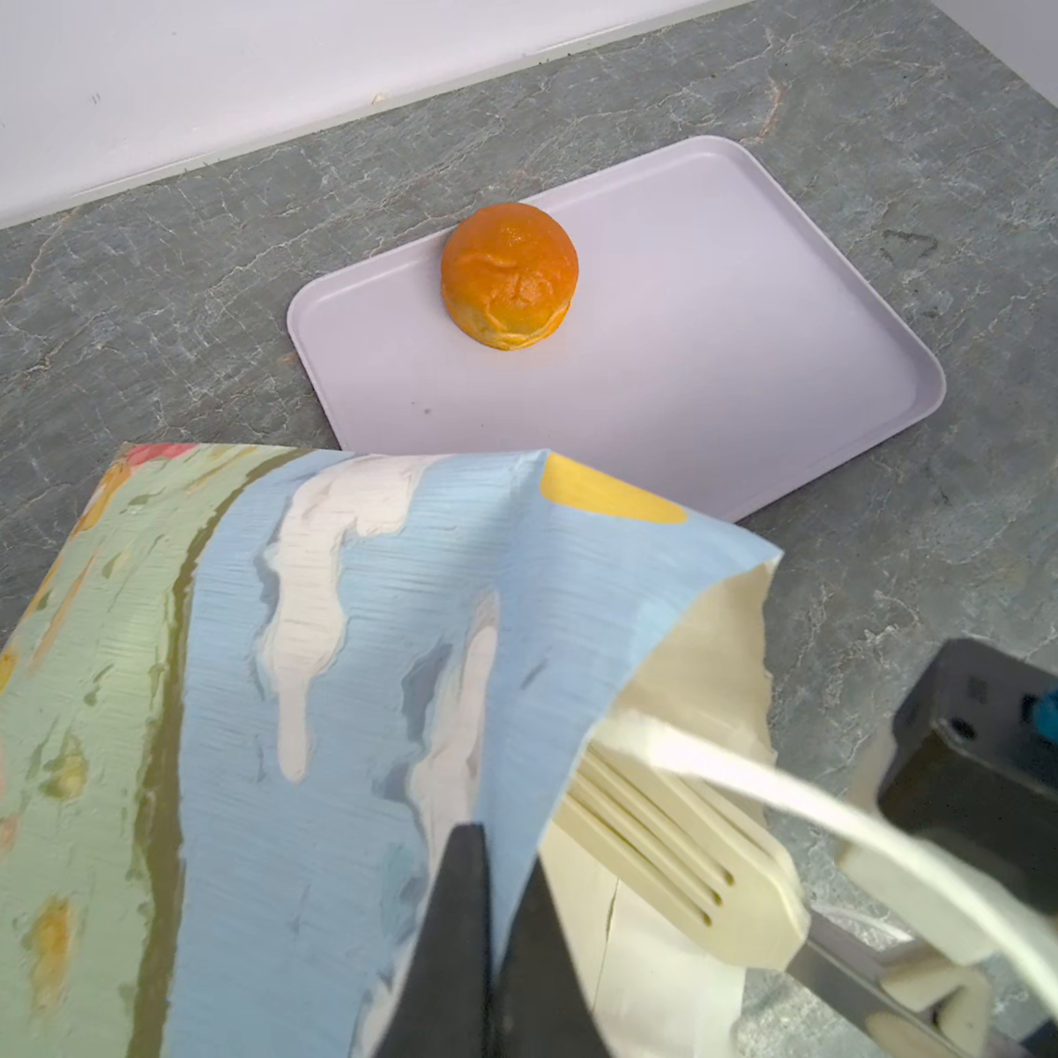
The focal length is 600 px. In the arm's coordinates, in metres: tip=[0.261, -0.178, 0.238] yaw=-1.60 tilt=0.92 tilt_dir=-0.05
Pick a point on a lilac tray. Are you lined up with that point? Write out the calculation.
Lilac tray: at (728, 365)
Spot straight below the gripper: (457, 843)
Gap right in the picture ~ 0.181 m
Gap up in the picture ~ 0.269 m
Picture right, in the arm's axes = (cos(yaw), sin(yaw)) = (cos(-1.60), sin(-1.60)) = (-0.029, -1.000)
Picture up, in the arm's axes = (-sin(yaw), cos(yaw)) = (1.000, -0.029)
Move = gap right * picture right + gap up * picture up = 0.181 * (-0.029, -1.000) + 0.269 * (1.000, -0.029) = (0.264, -0.189) m
Goal = tip + move = (0.261, -0.178) + (0.264, -0.189) = (0.525, -0.367) m
Length of the move = sqrt(0.264**2 + (-0.189)**2) = 0.325 m
Lined up (within 0.02 m)? 0.325 >= 0.02, so no
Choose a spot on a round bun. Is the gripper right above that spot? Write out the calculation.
Round bun: at (510, 262)
Spot straight below the gripper: (457, 843)
Gap right in the picture ~ 0.030 m
Gap up in the picture ~ 0.306 m
Picture right, in the arm's axes = (cos(yaw), sin(yaw)) = (cos(-1.60), sin(-1.60)) = (-0.029, -1.000)
Picture up, in the arm's axes = (-sin(yaw), cos(yaw)) = (1.000, -0.029)
Move = gap right * picture right + gap up * picture up = 0.030 * (-0.029, -1.000) + 0.306 * (1.000, -0.029) = (0.305, -0.039) m
Goal = tip + move = (0.261, -0.178) + (0.305, -0.039) = (0.566, -0.217) m
Length of the move = sqrt(0.305**2 + (-0.039)**2) = 0.307 m
Lined up (within 0.02 m)? 0.307 >= 0.02, so no
